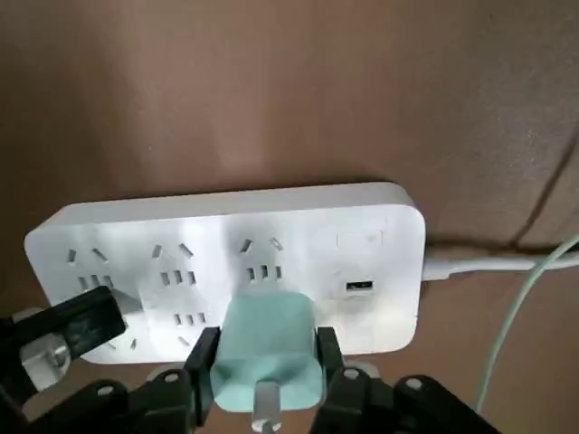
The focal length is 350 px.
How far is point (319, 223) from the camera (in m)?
0.152
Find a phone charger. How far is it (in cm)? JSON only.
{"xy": [267, 356], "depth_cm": 12.4}
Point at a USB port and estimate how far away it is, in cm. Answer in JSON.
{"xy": [360, 286], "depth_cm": 16.6}
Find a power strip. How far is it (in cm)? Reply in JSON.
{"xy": [380, 239], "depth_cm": 15.5}
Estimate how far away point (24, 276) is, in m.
0.197
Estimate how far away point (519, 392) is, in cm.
24.2
